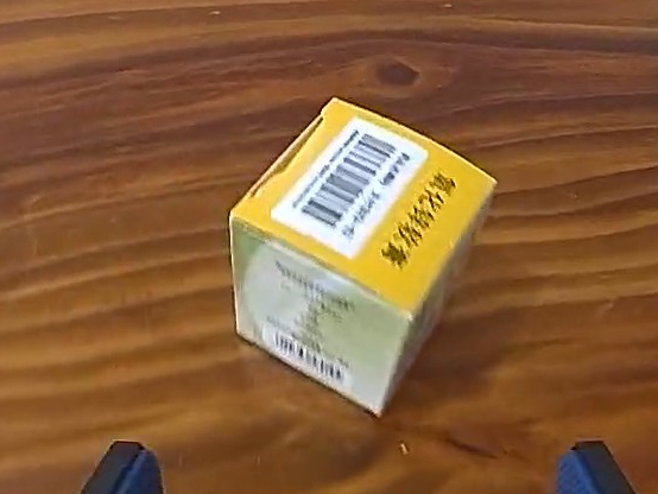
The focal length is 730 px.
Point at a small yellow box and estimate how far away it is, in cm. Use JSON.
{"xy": [349, 239], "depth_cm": 14.8}
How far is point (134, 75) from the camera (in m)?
0.24
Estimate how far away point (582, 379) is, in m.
0.20
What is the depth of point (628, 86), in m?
0.27
